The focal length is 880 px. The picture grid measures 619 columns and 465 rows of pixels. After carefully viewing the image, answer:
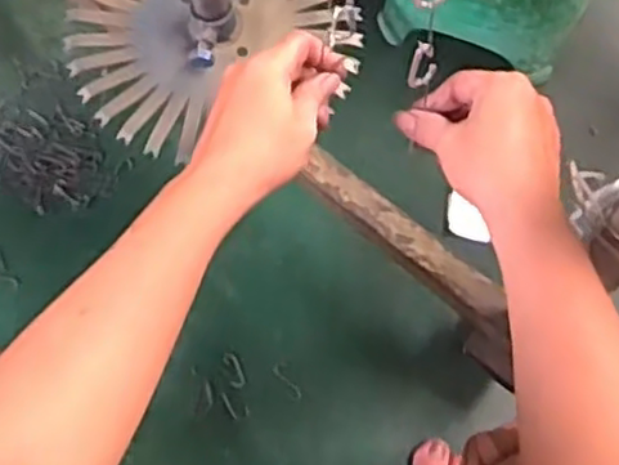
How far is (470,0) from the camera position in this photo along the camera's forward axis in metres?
0.852

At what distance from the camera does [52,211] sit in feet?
2.983

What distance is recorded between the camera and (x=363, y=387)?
0.841m

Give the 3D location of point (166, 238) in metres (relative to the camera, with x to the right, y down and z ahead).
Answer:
(-0.075, 0.003, 0.471)

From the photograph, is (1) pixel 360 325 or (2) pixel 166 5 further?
(1) pixel 360 325

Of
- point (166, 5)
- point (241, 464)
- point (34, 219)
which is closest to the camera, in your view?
point (166, 5)

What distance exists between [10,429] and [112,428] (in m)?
0.052

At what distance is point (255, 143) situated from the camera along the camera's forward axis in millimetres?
497

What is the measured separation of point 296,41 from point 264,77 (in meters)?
0.035

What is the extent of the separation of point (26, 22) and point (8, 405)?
2.129 ft

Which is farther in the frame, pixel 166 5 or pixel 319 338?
pixel 319 338

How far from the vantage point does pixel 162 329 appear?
0.474 metres

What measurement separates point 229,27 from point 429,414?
0.408 meters

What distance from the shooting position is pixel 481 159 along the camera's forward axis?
1.555ft

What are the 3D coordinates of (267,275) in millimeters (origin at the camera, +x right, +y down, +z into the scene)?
(-41, 41, 877)

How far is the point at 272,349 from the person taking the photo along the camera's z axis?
2.816 ft

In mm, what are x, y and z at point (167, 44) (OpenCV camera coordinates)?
(-101, -135, 629)

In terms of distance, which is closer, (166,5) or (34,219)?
(166,5)

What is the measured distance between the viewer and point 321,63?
545 mm

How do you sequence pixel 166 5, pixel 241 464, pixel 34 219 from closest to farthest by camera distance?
pixel 166 5 < pixel 241 464 < pixel 34 219

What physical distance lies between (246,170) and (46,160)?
1.619ft

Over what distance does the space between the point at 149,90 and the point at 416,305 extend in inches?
13.96

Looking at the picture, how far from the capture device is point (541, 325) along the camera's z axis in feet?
1.405
